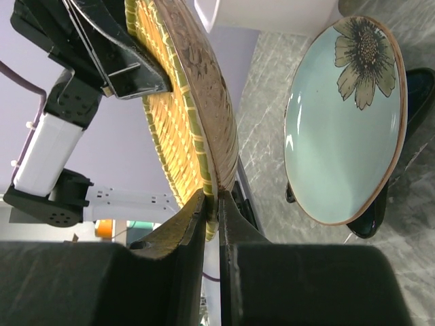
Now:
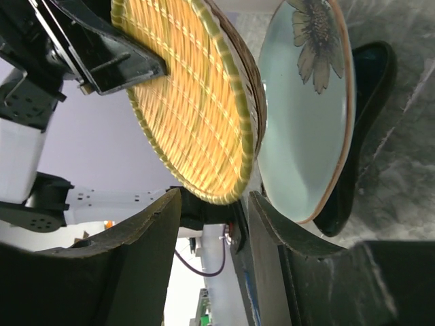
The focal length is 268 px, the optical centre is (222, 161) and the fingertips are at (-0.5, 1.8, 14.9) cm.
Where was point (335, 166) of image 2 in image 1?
[386, 172]
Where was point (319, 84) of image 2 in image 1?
[362, 101]
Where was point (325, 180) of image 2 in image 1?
[369, 186]
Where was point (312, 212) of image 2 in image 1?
[352, 215]
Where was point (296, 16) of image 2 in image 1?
[341, 40]
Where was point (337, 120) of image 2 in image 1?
[384, 134]
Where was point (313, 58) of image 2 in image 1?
[356, 78]
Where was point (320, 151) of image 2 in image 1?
[362, 160]
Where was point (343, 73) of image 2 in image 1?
[392, 93]
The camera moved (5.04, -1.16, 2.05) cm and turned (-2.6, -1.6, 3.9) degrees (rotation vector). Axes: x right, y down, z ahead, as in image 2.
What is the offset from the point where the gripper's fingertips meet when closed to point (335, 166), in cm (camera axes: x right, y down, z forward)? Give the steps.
Same point in image 1: (386, 172)
Lens distortion: small
With the camera's turn undone = (386, 172) rotated by (2.6, 1.6, -3.9) degrees = (396, 148)
Disparity in x = 396 - 335 = 61 px
Pixels from centre = 396 - 222 = 174 px
Depth = (focal length · move right - pixels from centre · move ahead) / disparity = (268 · 5.04 - 174 · 2.05) / 61 = (1350.72 - 356.7) / 61 = 994.02 / 61 = 16.3 cm
Right of the camera = (x - centre x) · depth / focal length = (335 - 222) · 16.3 / 268 = 6.9 cm
Down from the camera = (y - centre y) · depth / focal length = (166 - 161) · 16.3 / 268 = 0.3 cm
From the fingertips = (right, down, depth) - fingertips = (6.9, 0.3, 16.3) - (-0.5, 1.8, 14.9) = (7.4, -1.5, 1.4) cm
Between the fingers? no
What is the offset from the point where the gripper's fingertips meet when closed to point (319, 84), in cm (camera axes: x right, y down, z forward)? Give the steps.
Same point in image 1: (362, 101)
Lens distortion: small
With the camera's turn undone = (362, 101) rotated by (2.6, 1.6, -3.9) degrees = (368, 77)
Disparity in x = 368 - 319 = 49 px
Pixels from centre = 368 - 222 = 146 px
Depth = (focal length · move right - pixels from centre · move ahead) / disparity = (268 · 5.04 - 146 · 2.05) / 49 = (1350.72 - 299.3) / 49 = 1051.42 / 49 = 21.5 cm
Right of the camera = (x - centre x) · depth / focal length = (319 - 222) · 21.5 / 268 = 7.8 cm
Down from the camera = (y - centre y) · depth / focal length = (84 - 161) · 21.5 / 268 = -6.2 cm
From the fingertips = (right, down, depth) - fingertips = (7.8, -6.2, 21.5) - (-0.5, 1.8, 14.9) = (8.3, -8.0, 6.6) cm
Between the fingers? no
